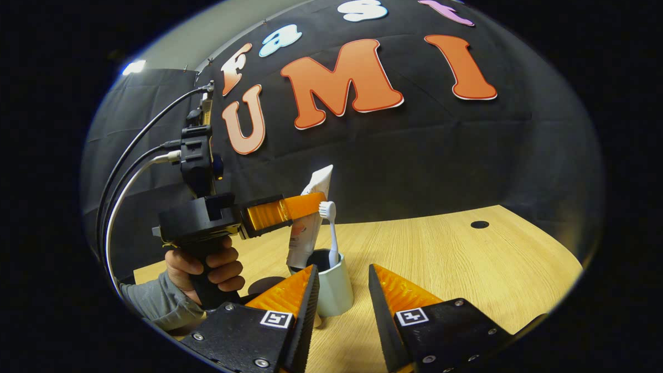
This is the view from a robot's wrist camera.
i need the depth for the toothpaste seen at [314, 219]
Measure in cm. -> 19.3 cm
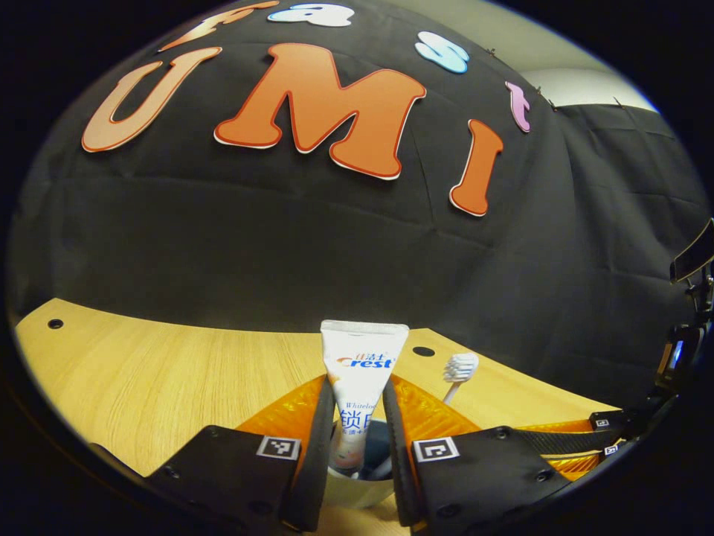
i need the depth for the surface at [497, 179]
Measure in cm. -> 58.2 cm
